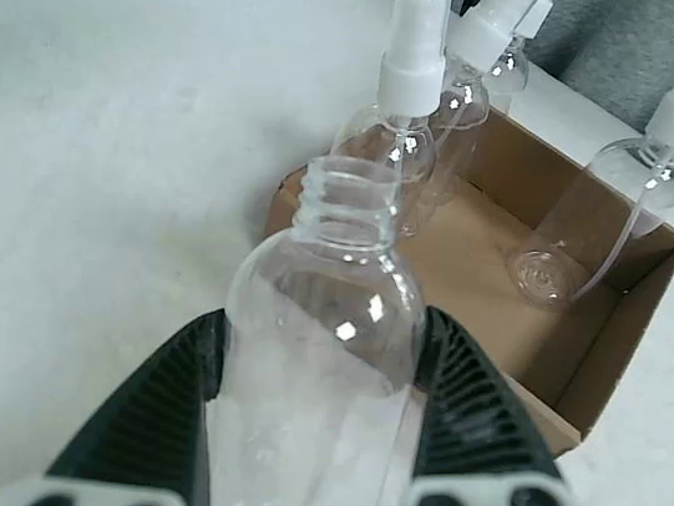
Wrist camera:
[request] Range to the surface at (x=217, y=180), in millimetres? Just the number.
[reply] 308
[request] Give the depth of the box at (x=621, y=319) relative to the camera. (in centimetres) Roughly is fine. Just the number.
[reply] 28
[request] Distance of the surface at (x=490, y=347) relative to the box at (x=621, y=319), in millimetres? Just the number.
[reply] 66
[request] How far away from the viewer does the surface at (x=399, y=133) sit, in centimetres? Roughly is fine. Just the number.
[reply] 20
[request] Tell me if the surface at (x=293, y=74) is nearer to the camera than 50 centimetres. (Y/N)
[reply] Y
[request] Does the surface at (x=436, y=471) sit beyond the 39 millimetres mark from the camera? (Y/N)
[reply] Y
